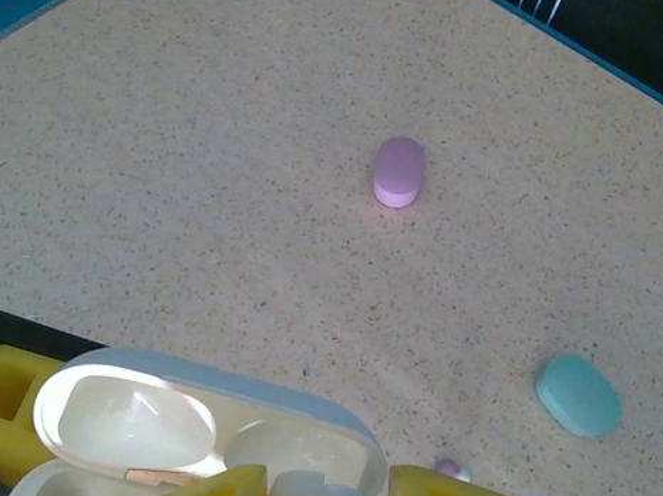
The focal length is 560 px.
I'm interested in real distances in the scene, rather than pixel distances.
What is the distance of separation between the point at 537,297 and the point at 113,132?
1.294ft

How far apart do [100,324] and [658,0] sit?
1.834ft

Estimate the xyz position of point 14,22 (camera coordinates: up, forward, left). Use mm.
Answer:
(231, 576, 324)

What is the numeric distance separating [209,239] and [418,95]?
0.793 ft

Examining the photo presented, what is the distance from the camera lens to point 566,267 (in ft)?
1.492

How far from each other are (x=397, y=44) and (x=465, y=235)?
222 mm

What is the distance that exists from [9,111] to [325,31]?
312 millimetres

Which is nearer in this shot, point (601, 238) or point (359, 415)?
point (359, 415)

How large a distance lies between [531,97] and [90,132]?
412 mm

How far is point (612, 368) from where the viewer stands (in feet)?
1.362

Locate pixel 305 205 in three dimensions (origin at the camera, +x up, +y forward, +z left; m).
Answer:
(0.036, 0.476, 0.022)

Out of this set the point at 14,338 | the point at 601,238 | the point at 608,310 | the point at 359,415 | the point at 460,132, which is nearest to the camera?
the point at 14,338

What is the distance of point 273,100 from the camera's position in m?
0.531

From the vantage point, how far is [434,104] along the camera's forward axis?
534mm

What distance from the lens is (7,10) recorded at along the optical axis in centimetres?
58.4

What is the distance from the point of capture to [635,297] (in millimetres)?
444

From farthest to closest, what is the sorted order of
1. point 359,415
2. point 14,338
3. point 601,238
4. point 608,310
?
point 601,238 > point 608,310 > point 359,415 > point 14,338

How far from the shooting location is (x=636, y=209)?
0.484 m

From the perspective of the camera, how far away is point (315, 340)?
419mm

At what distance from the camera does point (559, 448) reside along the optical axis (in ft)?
1.265

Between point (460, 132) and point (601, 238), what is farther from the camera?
point (460, 132)

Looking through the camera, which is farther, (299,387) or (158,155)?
(158,155)

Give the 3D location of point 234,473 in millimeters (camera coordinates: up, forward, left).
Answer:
(-34, 82, 15)
